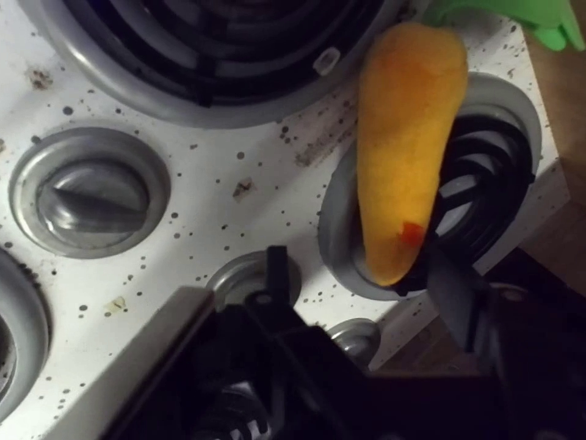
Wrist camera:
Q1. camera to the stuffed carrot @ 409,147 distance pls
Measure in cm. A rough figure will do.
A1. I'd estimate 16 cm.

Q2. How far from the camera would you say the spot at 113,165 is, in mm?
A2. The camera is 156 mm from the spot at 113,165.

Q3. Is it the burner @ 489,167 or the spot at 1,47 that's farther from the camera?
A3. The burner @ 489,167 lies farther out.

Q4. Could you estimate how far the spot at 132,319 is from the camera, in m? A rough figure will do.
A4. About 0.21 m from the camera.

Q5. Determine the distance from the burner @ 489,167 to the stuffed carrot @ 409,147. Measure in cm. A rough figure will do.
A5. Straight line: 9 cm.

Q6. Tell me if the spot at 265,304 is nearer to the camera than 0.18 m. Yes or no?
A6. Yes

